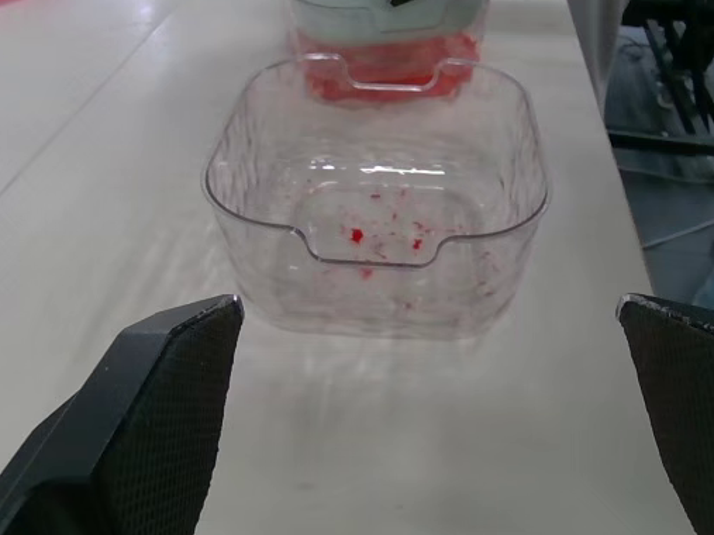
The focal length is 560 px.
Distance from camera to point (614, 210): does it exceed 17 centimetres? Yes
Distance from camera: which is greater, point (392, 138) or point (704, 323)? Point (392, 138)
the depth at point (176, 272), in cm? 29.3 centimetres
Can you tell how far point (413, 145) is from the camera, in cm? 37.6 centimetres
What's the distance from my viewpoint to point (668, 337), in cm? 8.3 centimetres
Find the depth of point (330, 418). Use cm. 23.5 centimetres
How far would I have to move to get from point (392, 138) to point (413, 145) in a straight line, in cm? 1.6 centimetres
